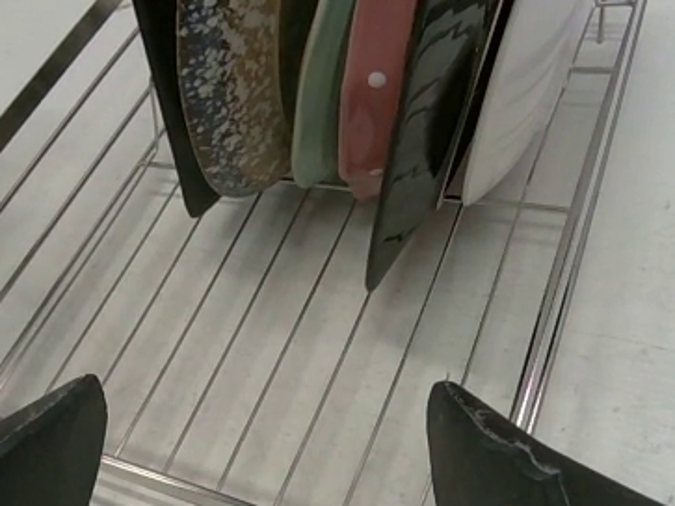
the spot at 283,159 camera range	0.352 m
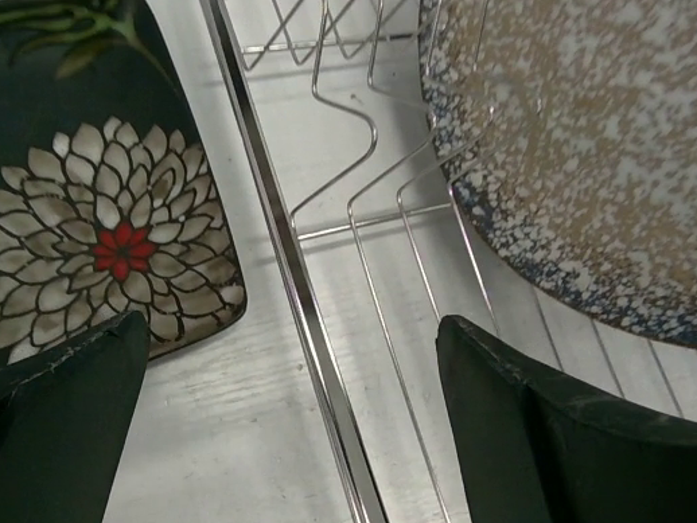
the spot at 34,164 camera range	0.247 m
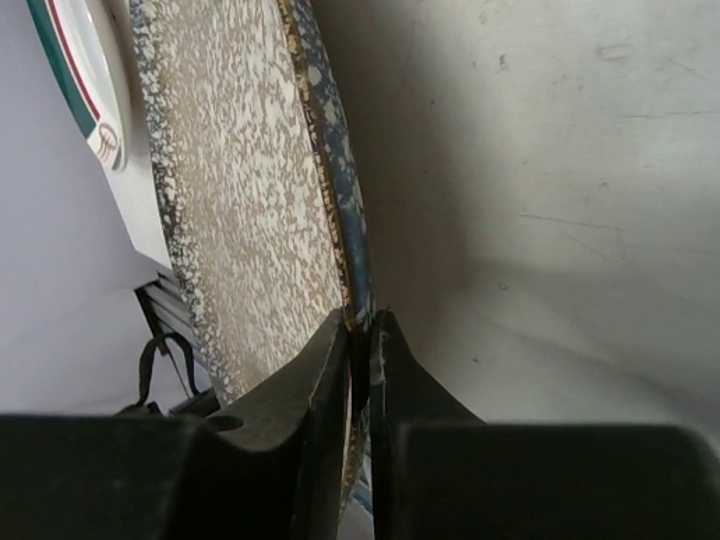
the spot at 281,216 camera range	0.197 m
